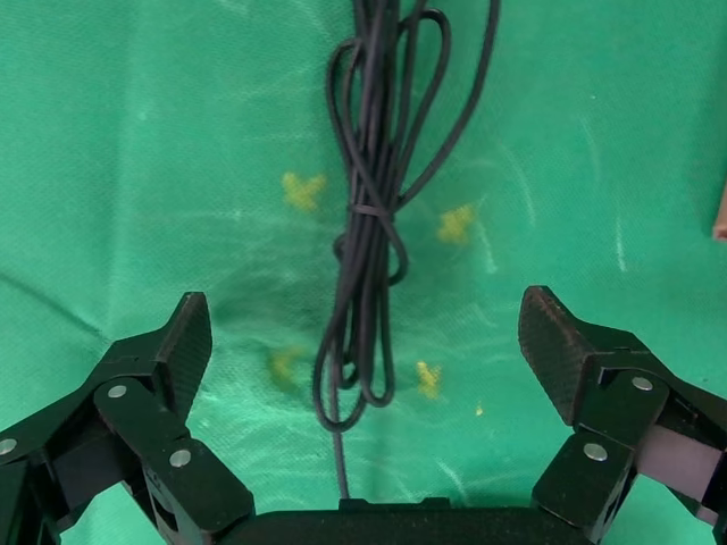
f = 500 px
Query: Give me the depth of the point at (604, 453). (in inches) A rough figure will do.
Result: Close to 3 in.
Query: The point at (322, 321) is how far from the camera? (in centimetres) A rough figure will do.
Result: Estimated at 16 cm.
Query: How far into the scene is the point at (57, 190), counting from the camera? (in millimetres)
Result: I'd estimate 135 mm.
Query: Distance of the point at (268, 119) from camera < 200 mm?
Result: yep
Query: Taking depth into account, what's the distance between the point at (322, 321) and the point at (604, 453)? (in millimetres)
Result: About 99 mm apart.
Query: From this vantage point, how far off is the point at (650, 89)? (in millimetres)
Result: It's about 182 mm away.
